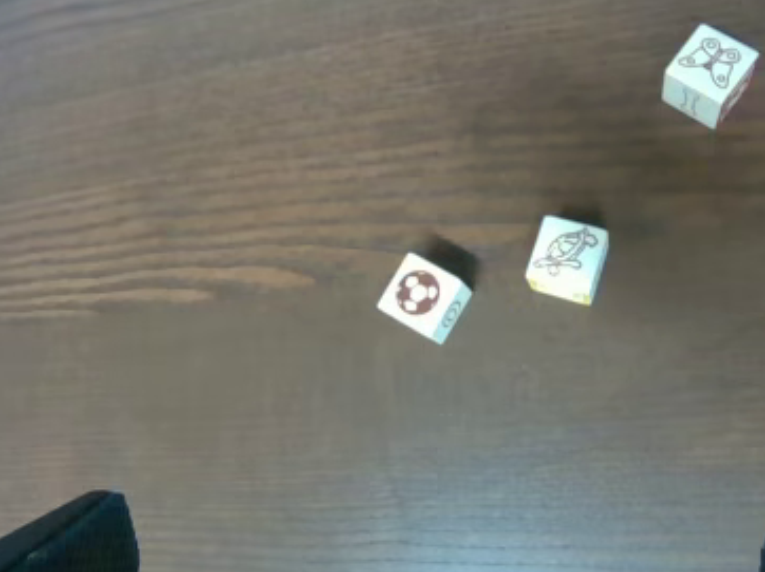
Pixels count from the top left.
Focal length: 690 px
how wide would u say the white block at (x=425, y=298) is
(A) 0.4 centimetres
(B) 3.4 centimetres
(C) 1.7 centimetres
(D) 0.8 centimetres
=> B
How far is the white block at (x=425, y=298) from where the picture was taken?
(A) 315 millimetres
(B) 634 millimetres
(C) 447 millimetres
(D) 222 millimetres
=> A
